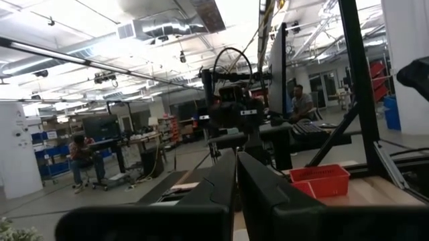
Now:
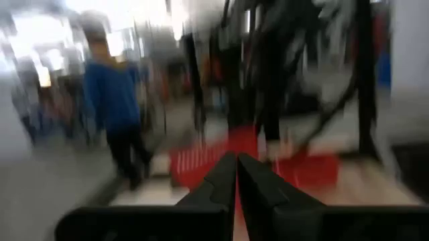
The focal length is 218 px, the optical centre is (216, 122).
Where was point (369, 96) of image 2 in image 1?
[368, 119]
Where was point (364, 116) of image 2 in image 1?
[367, 137]
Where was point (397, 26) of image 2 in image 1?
[395, 74]
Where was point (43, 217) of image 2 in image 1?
out of view
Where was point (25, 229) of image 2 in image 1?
out of view
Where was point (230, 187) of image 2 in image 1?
on the gripper
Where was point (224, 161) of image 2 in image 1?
on the gripper
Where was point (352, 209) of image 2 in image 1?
on the gripper
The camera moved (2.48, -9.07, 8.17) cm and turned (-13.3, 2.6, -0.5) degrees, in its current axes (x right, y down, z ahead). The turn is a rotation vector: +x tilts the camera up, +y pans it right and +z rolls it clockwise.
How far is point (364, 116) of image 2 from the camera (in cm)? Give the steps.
Match in image 1: (367, 137)
Lens distortion: small
Corrected for the turn = (367, 137) rotated by (13.3, -2.6, 0.5) degrees = (354, 88)
Parallax in y = 88 - 116 = -28 px
Pixels from centre = 88 - 122 = -34 px
Depth = (focal length * move down - pixels from centre * move ahead) / parallax = (218 * (-9.07) - (-34) * 8.17) / (-28) = (-1977.26 - (-277.78)) / (-28) = -1699.48 / (-28) = 60.7 cm
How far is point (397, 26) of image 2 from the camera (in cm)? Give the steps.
Match in image 1: (395, 74)
Lens distortion: small
Corrected for the turn = (395, 74) rotated by (13.3, -2.6, 0.5) degrees = (393, 22)
Parallax in x = 393 - 397 = -4 px, too small to triangulate
Depth by eye: about 314.7 cm
